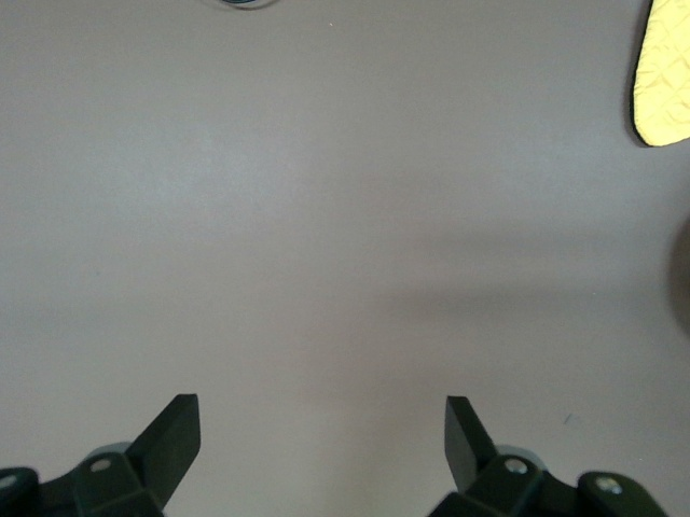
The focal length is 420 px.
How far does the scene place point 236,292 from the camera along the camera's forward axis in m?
0.617

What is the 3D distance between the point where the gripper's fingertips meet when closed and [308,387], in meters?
0.494

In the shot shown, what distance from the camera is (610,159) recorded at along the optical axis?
0.592m

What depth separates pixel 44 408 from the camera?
64.4 centimetres

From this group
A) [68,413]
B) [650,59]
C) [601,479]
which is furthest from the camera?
[68,413]

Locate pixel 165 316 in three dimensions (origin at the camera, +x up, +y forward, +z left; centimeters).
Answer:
(-7.9, 62.2, 27.3)

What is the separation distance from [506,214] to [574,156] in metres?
0.125

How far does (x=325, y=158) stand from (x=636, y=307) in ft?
1.690

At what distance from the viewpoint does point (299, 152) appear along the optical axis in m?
0.588

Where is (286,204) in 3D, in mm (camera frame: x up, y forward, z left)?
(84, 598, 89)

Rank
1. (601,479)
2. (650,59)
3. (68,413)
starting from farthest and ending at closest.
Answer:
1. (68,413)
2. (650,59)
3. (601,479)

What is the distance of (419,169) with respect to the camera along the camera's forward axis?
59.2 cm

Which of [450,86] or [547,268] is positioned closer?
[450,86]

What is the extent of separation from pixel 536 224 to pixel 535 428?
32.0 cm

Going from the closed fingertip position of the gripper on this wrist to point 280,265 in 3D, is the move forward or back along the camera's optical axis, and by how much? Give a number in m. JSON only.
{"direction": "forward", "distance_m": 0.446}

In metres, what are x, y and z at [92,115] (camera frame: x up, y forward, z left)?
(0.207, 0.580, 0.359)

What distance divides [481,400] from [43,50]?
31.64 inches

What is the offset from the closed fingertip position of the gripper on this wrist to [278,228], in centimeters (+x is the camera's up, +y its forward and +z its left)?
(11.2, 43.9, 9.0)

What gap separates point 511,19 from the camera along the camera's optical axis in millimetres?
564

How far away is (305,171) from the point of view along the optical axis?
23.29 inches

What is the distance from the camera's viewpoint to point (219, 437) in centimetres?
65.2

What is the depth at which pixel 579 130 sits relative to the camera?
23.07 inches

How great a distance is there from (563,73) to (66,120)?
2.284 feet

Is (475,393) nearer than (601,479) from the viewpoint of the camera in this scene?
No

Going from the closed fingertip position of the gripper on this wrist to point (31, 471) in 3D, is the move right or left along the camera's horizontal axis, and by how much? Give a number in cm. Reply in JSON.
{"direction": "left", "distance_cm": 7.4}

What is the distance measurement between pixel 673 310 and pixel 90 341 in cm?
88.3
